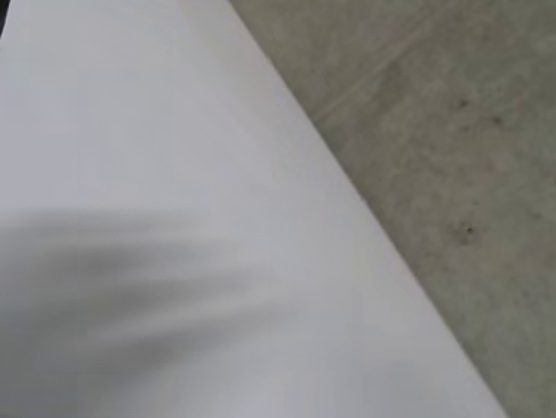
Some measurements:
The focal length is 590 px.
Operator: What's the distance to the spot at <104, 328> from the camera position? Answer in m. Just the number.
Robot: 0.248
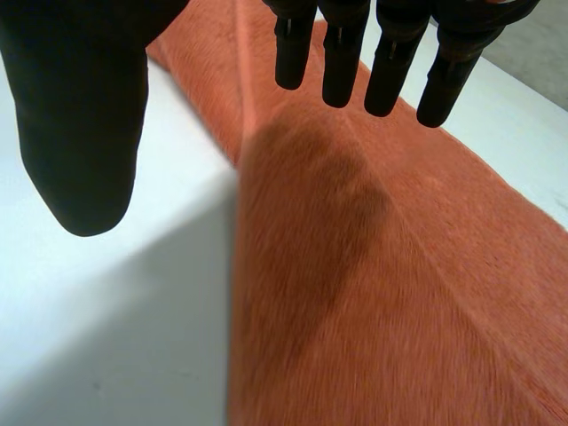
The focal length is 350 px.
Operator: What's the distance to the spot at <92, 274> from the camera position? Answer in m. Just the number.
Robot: 0.178
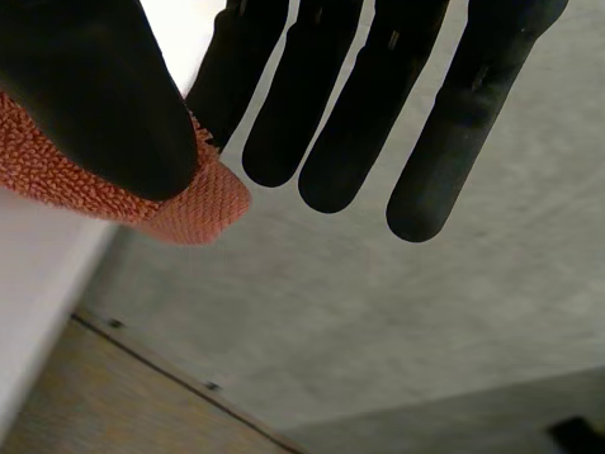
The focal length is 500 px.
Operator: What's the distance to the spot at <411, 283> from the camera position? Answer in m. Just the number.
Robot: 0.884
